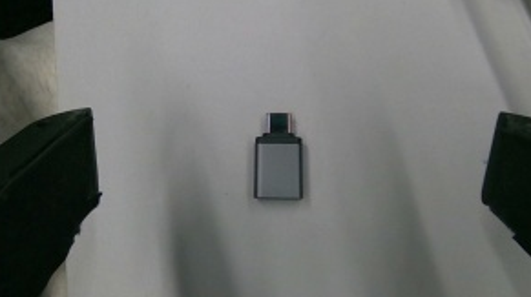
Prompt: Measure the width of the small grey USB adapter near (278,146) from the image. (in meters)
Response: It's about 0.014 m across.

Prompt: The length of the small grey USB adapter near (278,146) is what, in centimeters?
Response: It's about 2.6 cm long.

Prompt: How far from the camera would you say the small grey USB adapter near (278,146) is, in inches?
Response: 4.7 in or so.

